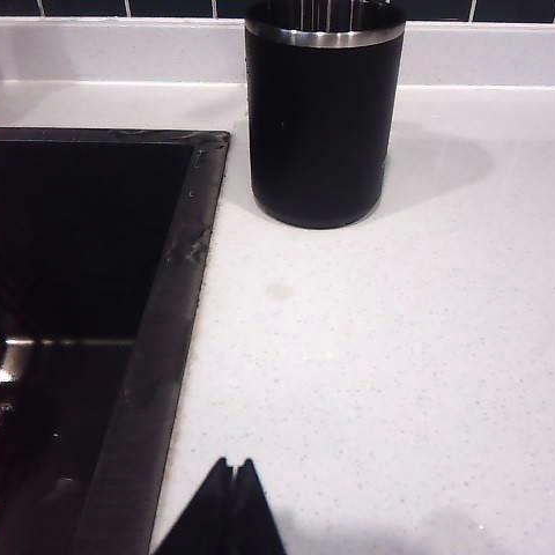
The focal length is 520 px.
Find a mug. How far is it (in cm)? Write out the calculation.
Position in the image: (324, 109)
Opposite edges: (249, 114), (392, 114)
Span in pixels = 392 − 249 = 143 px
Physical span ≈ 8.0 cm
Depth = focal length × physical span / span in pixels = 520 × 8.0 / 143 = 29.1 cm
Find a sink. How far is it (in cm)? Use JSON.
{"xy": [52, 289], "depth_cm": 47.0}
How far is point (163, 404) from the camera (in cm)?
21.1
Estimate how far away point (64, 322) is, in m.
0.492
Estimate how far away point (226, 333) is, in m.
0.247
